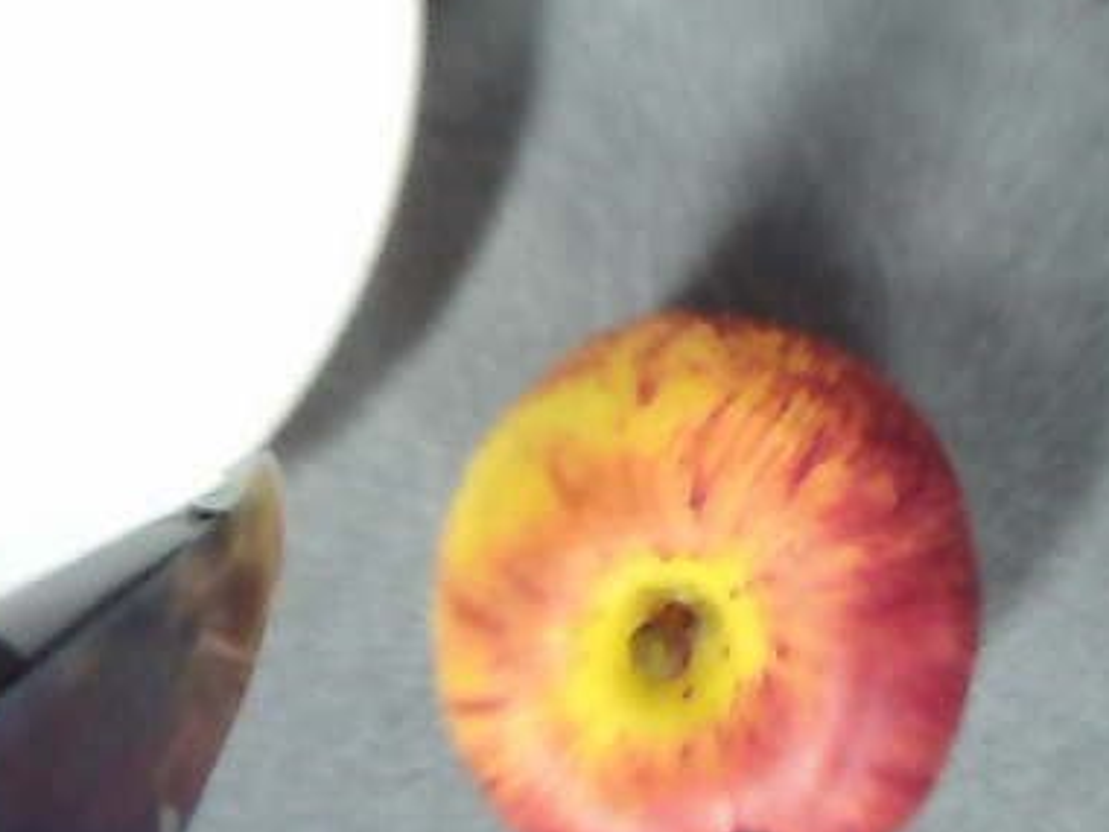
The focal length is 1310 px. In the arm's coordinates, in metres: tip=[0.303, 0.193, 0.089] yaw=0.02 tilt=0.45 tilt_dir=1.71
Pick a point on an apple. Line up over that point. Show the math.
Apple: pixel (707, 591)
Spot straight below the gripper: (735, 489)
Offset right in the image: about -0.003 m
Offset up in the image: about -0.012 m
Image right, in the arm's axes = (cos(yaw), sin(yaw)) = (cos(0.02), sin(0.02)) = (1.000, 0.020)
Image up, in the arm's axes = (-sin(yaw), cos(yaw)) = (-0.020, 1.000)
Move = offset right * image right + offset up * image up = -0.003 * (1.000, 0.020) + (-0.012) * (-0.020, 1.000) = (-0.003, -0.012) m
New position = tip + move = (0.303, 0.193) + (-0.003, -0.012) = (0.300, 0.181) m
Distance to move = sqrt((-0.003)^2 + (-0.012)^2) = 0.012 m
Lined up to begin with (within 0.02 m)? 0.012 < 0.02, so yes
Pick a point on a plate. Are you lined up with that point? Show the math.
Plate: pixel (36, 80)
Spot straight below the gripper: (735, 489)
Offset right in the image: about -0.119 m
Offset up in the image: about 0.059 m
Image right, in the arm's axes = (cos(yaw), sin(yaw)) = (cos(0.02), sin(0.02)) = (1.000, 0.020)
Image up, in the arm's axes = (-sin(yaw), cos(yaw)) = (-0.020, 1.000)
Move = offset right * image right + offset up * image up = -0.119 * (1.000, 0.020) + 0.059 * (-0.020, 1.000) = (-0.120, 0.057) m
New position = tip + move = (0.303, 0.193) + (-0.120, 0.057) = (0.183, 0.250) m
Distance to move = sqrt((-0.120)^2 + 0.057^2) = 0.133 m
Lined up (within 0.02 m)? 0.133 >= 0.02, so no
